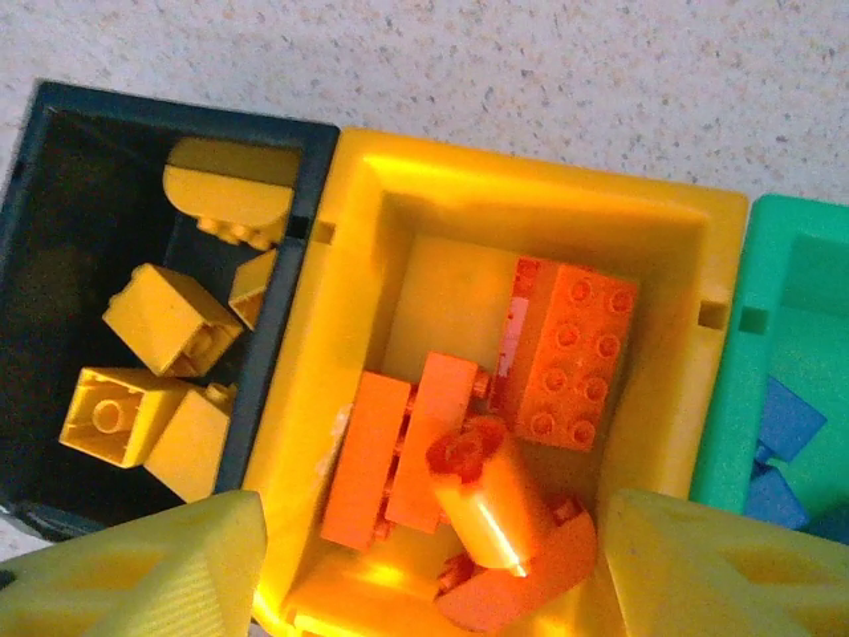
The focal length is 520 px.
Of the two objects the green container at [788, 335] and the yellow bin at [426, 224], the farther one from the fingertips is the green container.
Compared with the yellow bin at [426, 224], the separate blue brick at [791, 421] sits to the right in the photo.
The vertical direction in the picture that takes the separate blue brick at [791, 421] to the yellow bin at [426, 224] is up.
